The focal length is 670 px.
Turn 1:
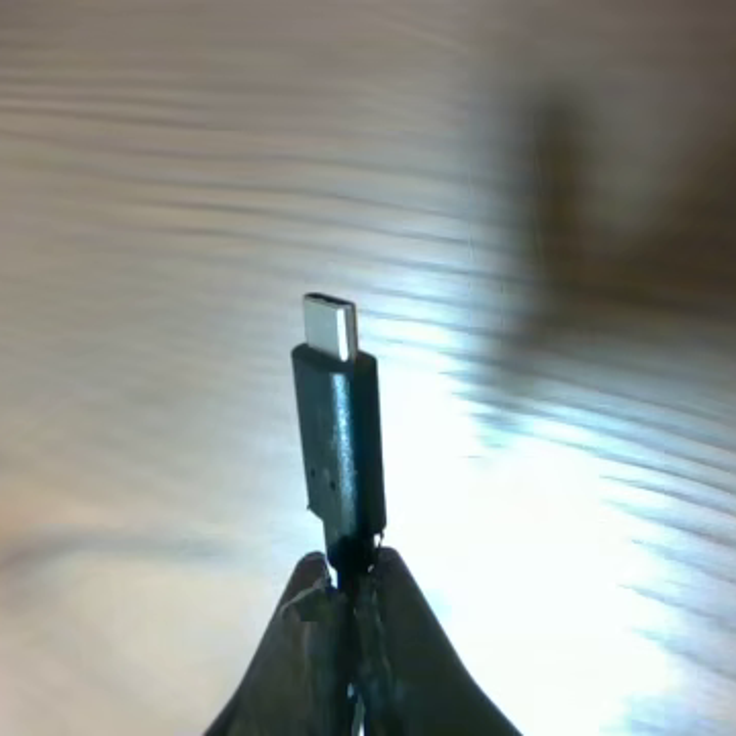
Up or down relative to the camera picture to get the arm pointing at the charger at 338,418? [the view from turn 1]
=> up
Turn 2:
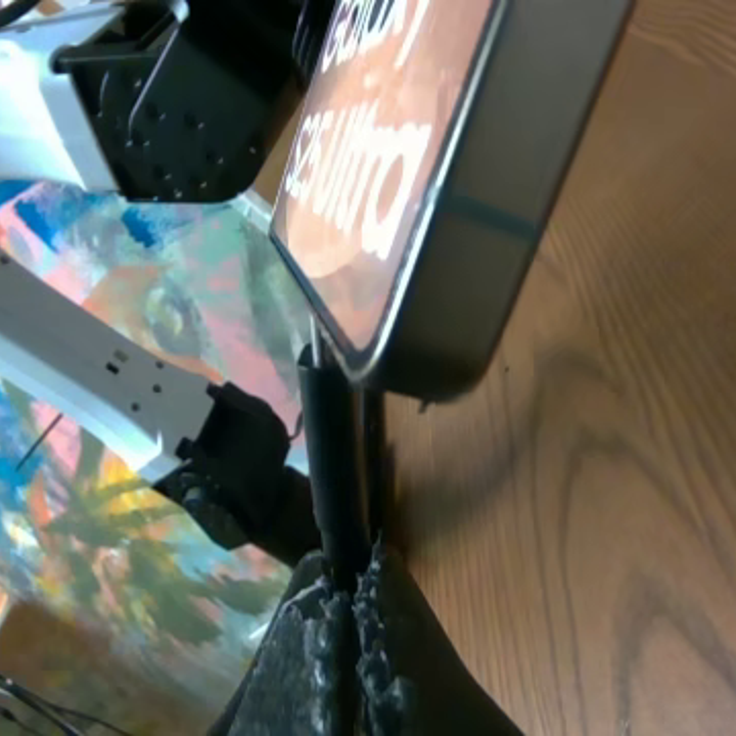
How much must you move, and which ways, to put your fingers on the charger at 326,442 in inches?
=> left by 0.0 inches; up by 1.0 inches; forward by 0.2 inches
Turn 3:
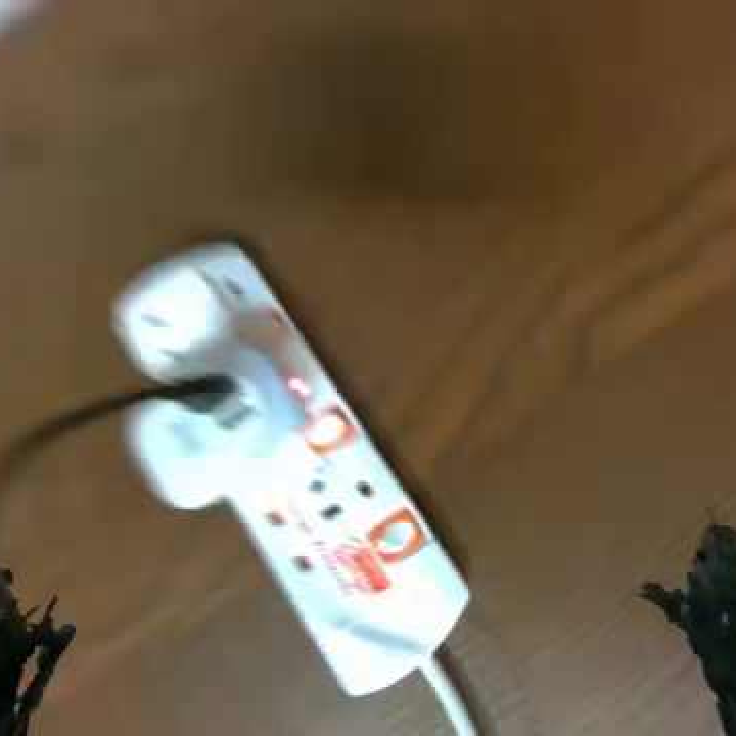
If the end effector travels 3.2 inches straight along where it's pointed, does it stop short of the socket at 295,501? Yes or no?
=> yes
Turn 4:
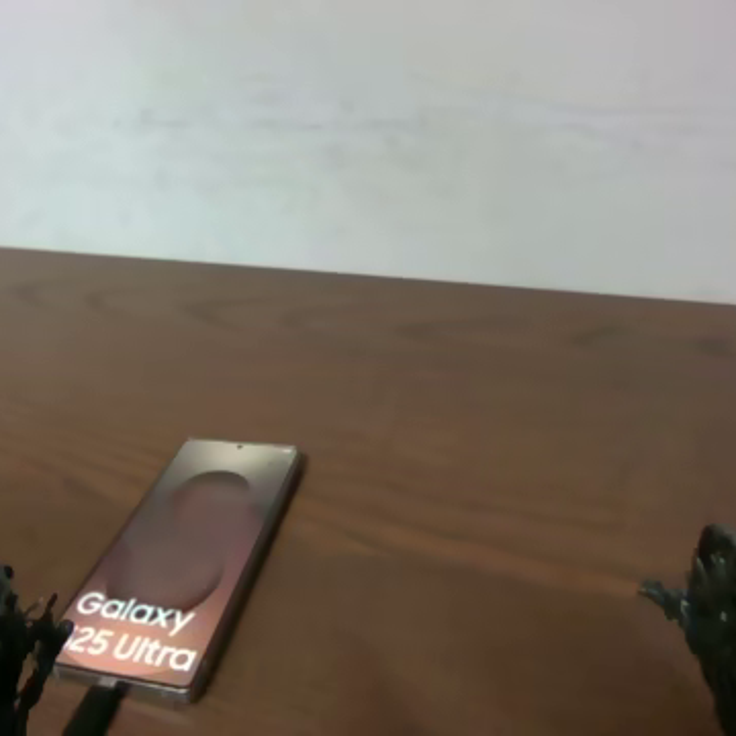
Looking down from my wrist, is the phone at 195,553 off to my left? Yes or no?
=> yes
